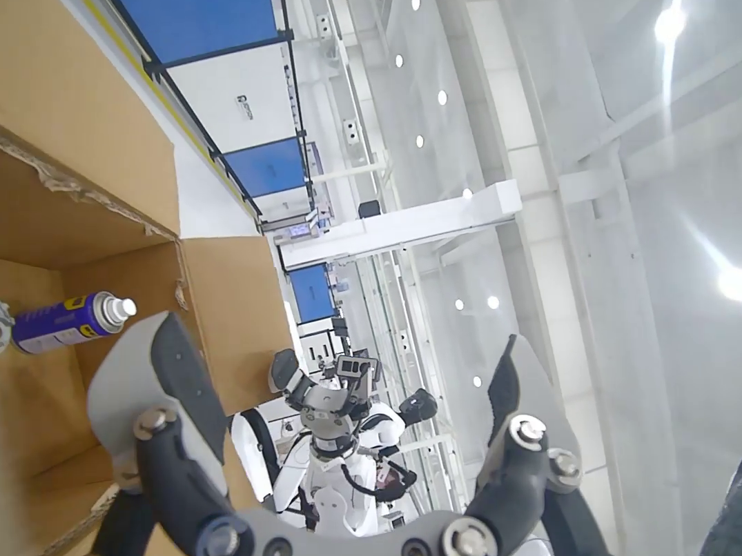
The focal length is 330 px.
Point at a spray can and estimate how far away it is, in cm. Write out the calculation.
Location: (64, 319)
Opposite edges: (11, 338), (135, 305)
Size in the image = √((135 − 11)² + (338 − 305)²) = 128 px
Physical size ≈ 12.1 cm
Depth = focal length × physical size ÷ size in the image = 330 × 12.1 ÷ 128 = 31.2 cm
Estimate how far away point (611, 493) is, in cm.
478.7
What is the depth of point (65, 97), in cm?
22.1
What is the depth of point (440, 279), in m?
6.594
